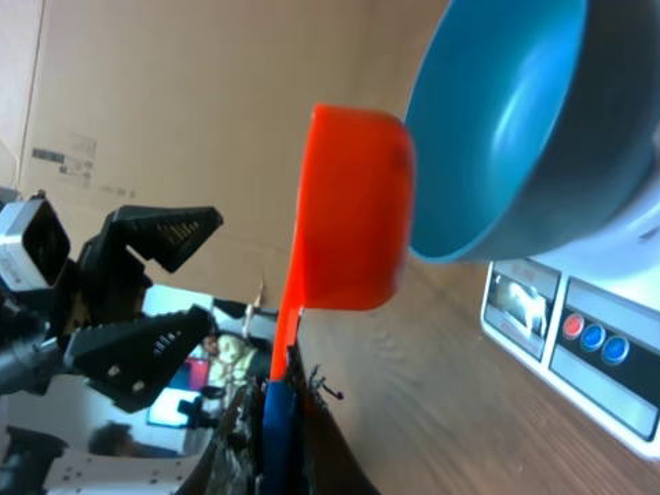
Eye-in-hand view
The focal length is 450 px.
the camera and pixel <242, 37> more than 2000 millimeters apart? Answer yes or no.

No.

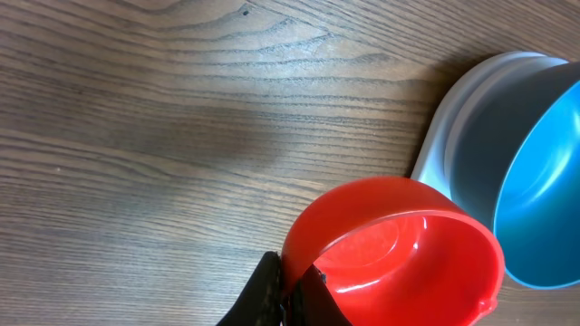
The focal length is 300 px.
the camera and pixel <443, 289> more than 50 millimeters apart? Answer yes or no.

Yes.

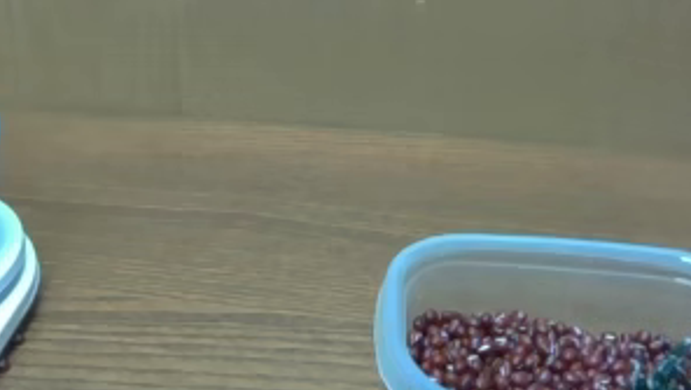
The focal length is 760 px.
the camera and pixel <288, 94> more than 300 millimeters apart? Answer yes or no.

Yes.

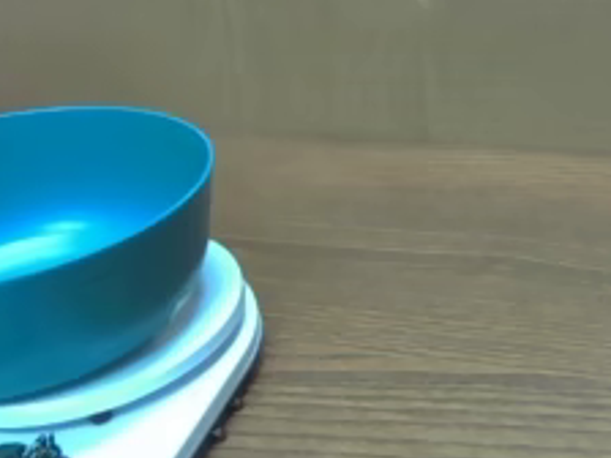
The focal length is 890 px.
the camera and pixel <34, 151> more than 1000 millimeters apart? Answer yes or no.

No.

